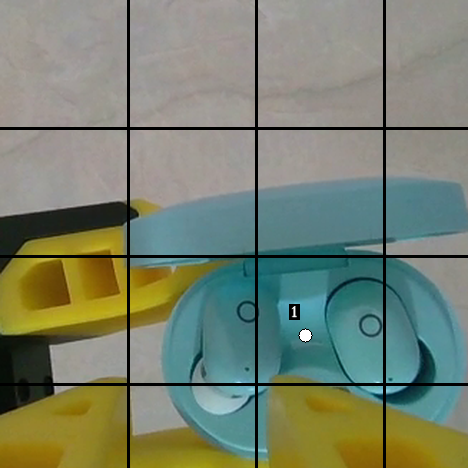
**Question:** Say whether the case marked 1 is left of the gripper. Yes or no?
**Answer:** no

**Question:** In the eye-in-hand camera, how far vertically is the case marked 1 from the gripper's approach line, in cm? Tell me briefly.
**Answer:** You need 0.3cm up.

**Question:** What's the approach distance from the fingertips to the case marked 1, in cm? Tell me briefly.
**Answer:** Roughly 1.4cm.

